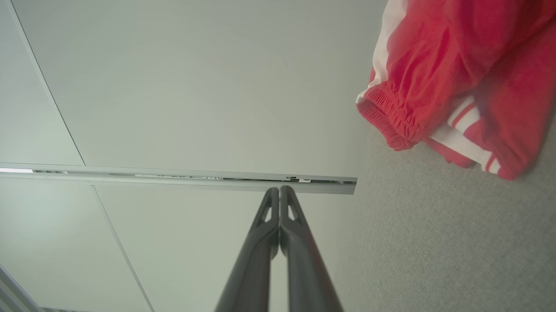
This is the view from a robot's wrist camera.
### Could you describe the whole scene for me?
A crumpled red garment with white stripes lies on a grey floor, beside large pale panels divided by a long metallic strip. The view is turned sideways, and two dark gripper fingers reach in from the bottom edge.

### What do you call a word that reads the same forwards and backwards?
A palindrome

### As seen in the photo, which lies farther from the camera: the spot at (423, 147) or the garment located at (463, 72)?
spot at (423, 147)

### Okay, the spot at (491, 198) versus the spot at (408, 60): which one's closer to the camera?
spot at (491, 198)

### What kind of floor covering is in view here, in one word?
Carpet

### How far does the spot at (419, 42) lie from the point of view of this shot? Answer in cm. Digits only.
19.1

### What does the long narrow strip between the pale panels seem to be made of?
Metal, by the look of it

